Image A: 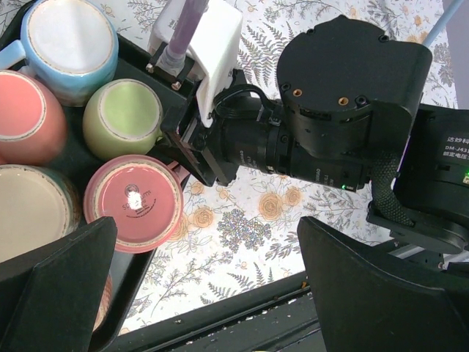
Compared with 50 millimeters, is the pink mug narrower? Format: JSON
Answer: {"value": false}
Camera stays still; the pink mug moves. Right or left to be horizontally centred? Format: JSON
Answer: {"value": "right"}
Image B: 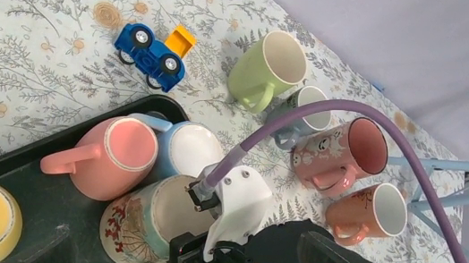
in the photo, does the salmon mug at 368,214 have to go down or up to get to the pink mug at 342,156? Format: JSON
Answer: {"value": "up"}
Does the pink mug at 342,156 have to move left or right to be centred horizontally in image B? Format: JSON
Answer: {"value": "left"}
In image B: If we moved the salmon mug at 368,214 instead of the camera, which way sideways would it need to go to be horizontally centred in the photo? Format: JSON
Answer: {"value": "left"}
